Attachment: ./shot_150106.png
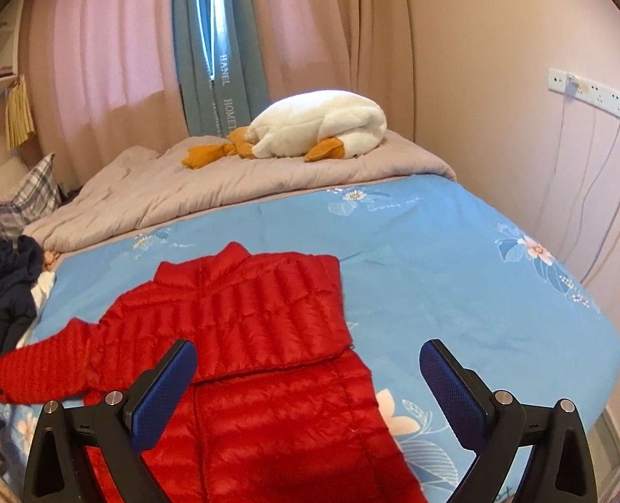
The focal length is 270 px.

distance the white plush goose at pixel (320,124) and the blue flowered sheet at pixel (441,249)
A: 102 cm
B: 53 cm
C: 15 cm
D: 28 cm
B

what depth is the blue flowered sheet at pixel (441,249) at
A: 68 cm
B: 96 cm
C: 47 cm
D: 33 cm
C

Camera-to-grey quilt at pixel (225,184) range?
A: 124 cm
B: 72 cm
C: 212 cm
B

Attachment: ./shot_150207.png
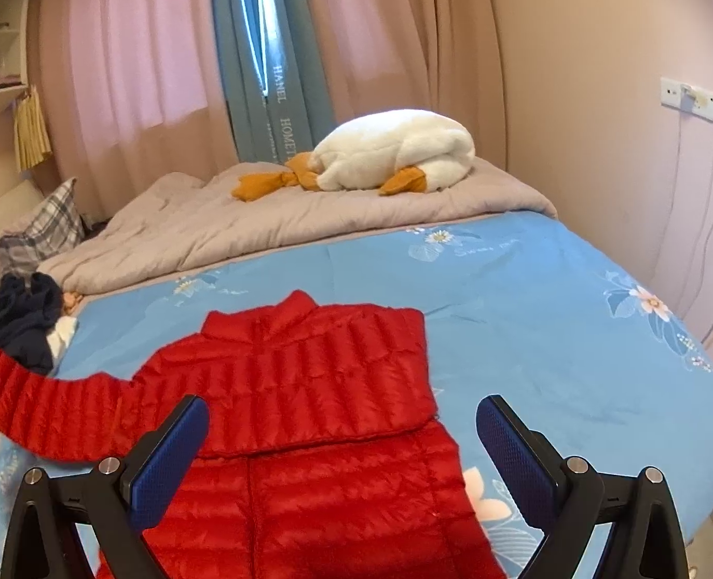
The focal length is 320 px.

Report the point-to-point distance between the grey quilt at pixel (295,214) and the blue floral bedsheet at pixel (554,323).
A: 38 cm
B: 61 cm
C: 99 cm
B

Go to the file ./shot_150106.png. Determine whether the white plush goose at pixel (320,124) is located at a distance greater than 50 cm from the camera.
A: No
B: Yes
B

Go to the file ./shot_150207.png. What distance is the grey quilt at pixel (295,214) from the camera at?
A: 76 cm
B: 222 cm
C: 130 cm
A

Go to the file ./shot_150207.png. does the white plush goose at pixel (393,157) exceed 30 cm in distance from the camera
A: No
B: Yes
B

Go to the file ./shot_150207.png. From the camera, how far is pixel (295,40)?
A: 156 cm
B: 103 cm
B

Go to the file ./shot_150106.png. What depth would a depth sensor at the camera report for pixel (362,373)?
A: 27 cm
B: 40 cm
A

